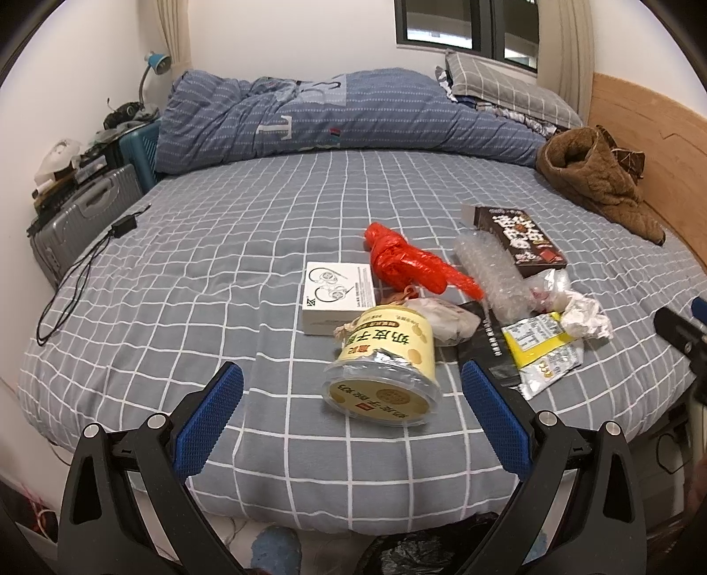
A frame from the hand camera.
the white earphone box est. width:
69 mm
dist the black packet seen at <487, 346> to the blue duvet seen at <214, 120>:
997 mm
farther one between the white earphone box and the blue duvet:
the blue duvet
